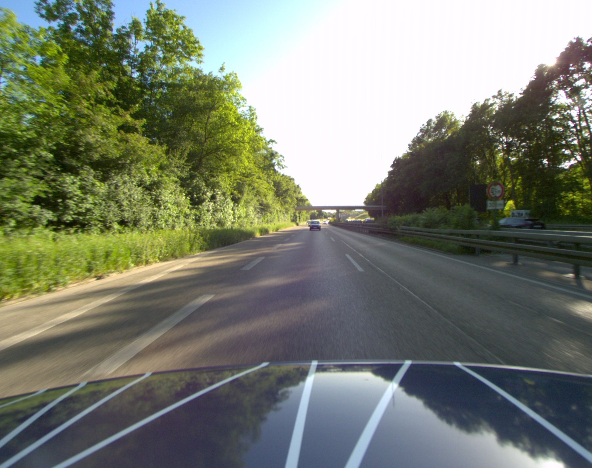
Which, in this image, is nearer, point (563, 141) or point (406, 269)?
point (406, 269)

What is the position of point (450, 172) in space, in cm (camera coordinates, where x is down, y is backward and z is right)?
(-900, -3887, 2285)

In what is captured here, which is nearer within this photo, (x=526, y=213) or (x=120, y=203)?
(x=120, y=203)

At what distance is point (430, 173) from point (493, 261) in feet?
118

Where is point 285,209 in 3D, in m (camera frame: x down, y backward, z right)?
(-5.88, -65.89, -2.31)

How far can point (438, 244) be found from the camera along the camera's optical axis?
12.5 m

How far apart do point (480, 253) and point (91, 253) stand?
514 inches

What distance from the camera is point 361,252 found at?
13.8 meters

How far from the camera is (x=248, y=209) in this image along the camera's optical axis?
126 feet

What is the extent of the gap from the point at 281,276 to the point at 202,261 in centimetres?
507

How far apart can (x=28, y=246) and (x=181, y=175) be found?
11821 millimetres

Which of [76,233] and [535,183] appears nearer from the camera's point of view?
[76,233]

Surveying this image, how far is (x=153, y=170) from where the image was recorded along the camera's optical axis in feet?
52.8

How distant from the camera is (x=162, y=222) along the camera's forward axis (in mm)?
17273

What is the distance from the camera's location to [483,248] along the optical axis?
9216 millimetres

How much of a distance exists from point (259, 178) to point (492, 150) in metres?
30.8

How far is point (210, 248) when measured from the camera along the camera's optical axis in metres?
15.6

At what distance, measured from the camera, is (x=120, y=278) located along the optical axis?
9.13 metres

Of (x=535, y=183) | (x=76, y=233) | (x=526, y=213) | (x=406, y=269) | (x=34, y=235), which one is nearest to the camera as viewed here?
(x=406, y=269)

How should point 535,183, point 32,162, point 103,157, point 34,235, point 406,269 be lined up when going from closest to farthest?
point 406,269, point 34,235, point 32,162, point 103,157, point 535,183

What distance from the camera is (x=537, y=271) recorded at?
7.91m

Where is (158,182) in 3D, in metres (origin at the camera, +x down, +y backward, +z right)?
(-3.02, -16.66, -7.96)

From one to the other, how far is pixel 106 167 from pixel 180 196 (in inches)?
284
